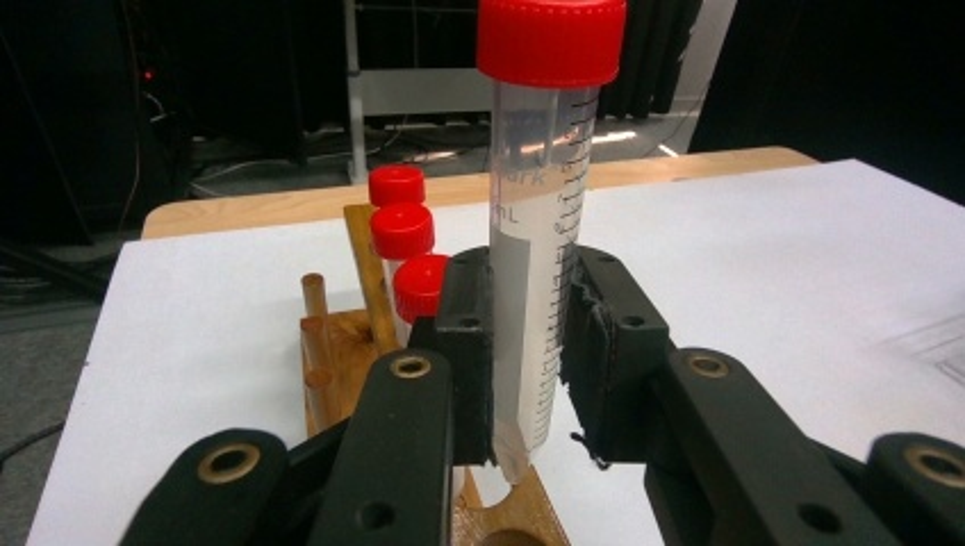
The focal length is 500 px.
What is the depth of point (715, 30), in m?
2.47
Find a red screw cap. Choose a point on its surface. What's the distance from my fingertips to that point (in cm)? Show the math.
Where the fingertips would meet: at (524, 306), depth ~ 11.4 cm
Red screw cap: at (403, 230), depth ~ 15.6 cm
Forward = object depth - fingertip depth = 15.6 - 11.4 = 4.2 cm
Right of the fingertips ~ -3.4 cm
Down from the fingertips ~ -2.1 cm
Total distance = sqrt(forward**2 + right**2 + down**2) = sqrt(4.2**2 + (-3.4)**2 + (-2.1)**2) = 5.8 cm
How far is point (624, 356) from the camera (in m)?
0.07
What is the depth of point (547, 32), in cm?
6.0
